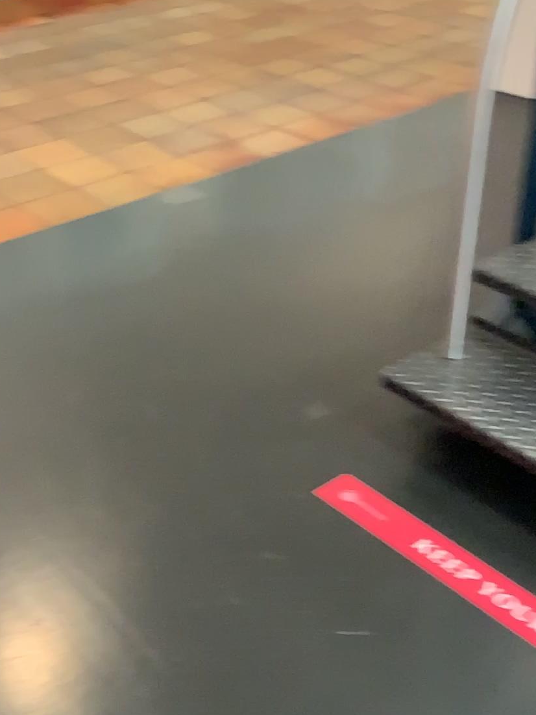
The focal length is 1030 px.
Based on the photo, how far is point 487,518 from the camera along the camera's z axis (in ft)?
7.25

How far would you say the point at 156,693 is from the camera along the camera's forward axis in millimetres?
1805

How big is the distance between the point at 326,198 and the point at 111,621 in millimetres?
2116

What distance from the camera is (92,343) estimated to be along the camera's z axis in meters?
2.84

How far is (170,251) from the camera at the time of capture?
132 inches

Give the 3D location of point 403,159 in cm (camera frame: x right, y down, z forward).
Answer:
(53, -77, 403)

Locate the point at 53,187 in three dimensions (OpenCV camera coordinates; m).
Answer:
(-0.80, -0.63, 3.80)

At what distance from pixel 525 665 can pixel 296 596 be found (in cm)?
43

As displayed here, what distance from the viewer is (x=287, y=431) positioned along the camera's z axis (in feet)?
8.15

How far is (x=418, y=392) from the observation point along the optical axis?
7.60 feet

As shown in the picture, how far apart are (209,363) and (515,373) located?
80 centimetres

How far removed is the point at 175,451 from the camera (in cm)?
242

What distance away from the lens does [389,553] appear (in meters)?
2.12

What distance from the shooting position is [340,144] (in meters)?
4.18

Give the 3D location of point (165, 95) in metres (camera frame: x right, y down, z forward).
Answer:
(-0.48, -1.21, 4.73)
